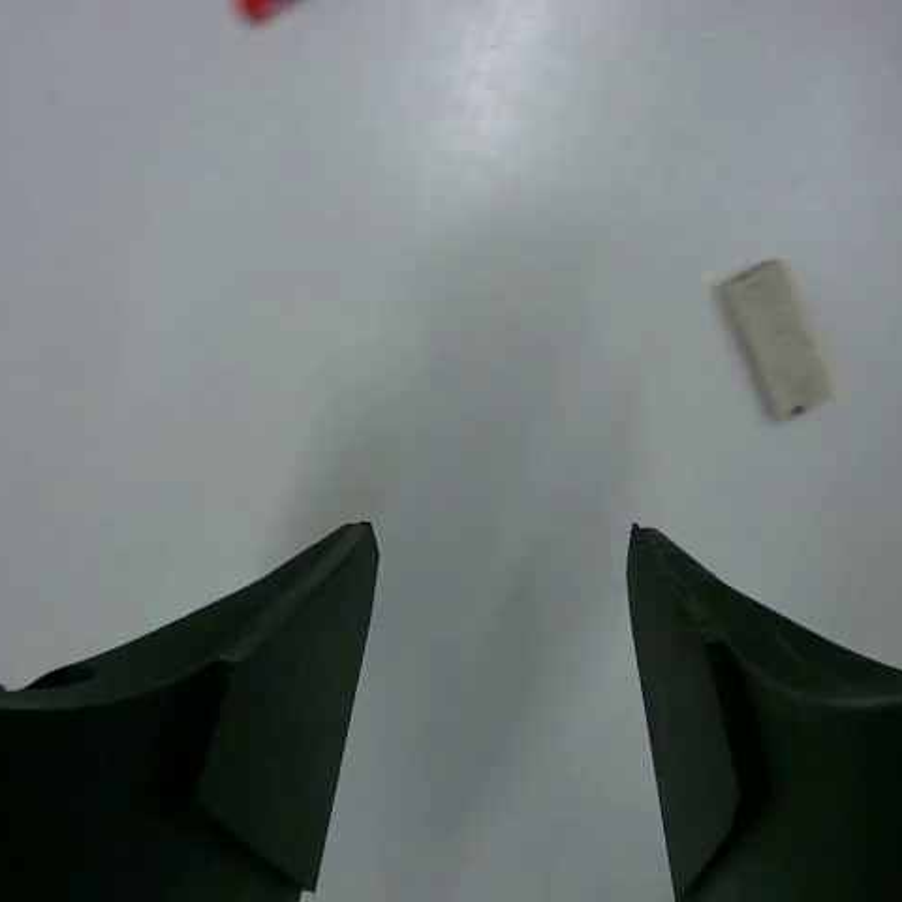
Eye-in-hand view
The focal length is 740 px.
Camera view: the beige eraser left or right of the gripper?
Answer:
right
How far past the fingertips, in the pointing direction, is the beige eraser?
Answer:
117 mm
